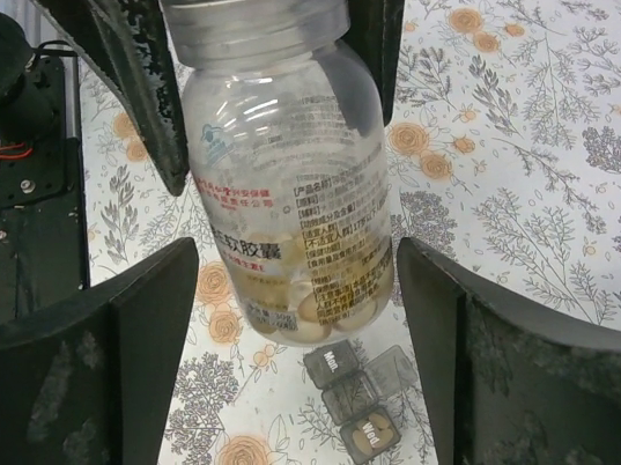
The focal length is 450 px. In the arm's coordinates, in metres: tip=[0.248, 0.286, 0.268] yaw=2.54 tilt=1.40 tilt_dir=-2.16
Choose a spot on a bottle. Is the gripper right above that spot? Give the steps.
Bottle: pixel (283, 112)
Going straight down, the gripper lands at: (294, 251)
Error right in the picture ~ 0.004 m
Error up in the picture ~ 0.003 m
Picture right, in the arm's axes = (cos(yaw), sin(yaw)) = (cos(2.54), sin(2.54)) = (-0.824, 0.566)
Picture up, in the arm's axes = (-sin(yaw), cos(yaw)) = (-0.566, -0.824)
Move = error right * picture right + error up * picture up = 0.004 * (-0.824, 0.566) + 0.003 * (-0.566, -0.824) = (-0.005, 0.000) m
Goal = tip + move = (0.248, 0.286) + (-0.005, 0.000) = (0.243, 0.286) m
Distance to move = sqrt((-0.005)**2 + 0.000**2) = 0.005 m
Lined up (within 0.02 m)? 0.005 < 0.02, so yes
